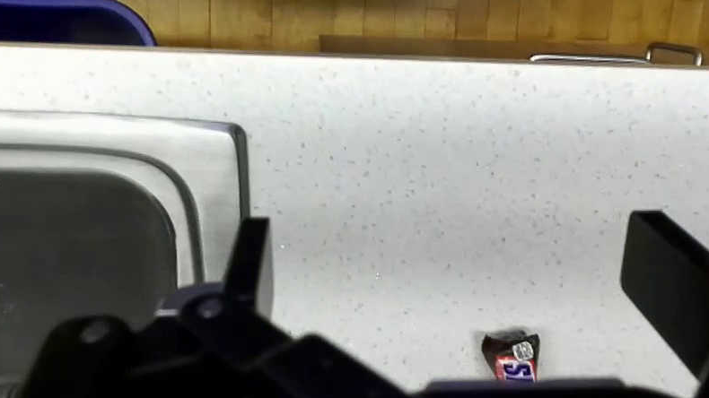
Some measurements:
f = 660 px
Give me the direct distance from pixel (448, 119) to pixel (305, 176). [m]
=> about 0.097 meters
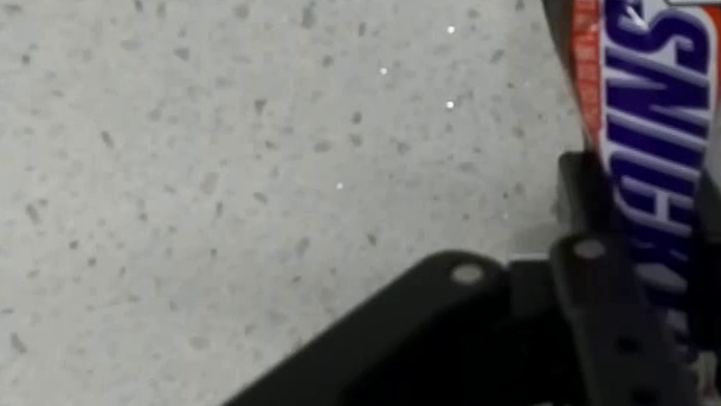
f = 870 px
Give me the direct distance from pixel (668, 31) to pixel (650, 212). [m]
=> about 0.030 meters
